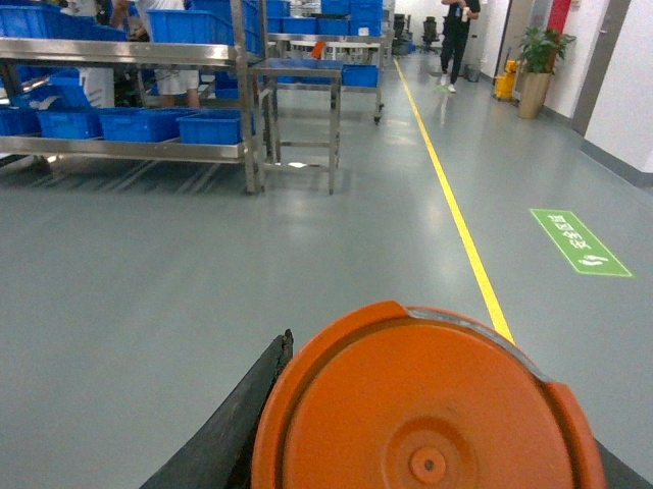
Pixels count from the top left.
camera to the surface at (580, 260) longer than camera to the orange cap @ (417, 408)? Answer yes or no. yes
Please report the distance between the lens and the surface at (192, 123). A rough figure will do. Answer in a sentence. I'd say 246 centimeters.
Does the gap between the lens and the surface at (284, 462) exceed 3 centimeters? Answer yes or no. yes
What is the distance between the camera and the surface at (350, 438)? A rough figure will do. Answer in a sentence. The depth is 7 centimeters.
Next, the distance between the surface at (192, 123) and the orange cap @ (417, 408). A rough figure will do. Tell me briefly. 267 centimeters
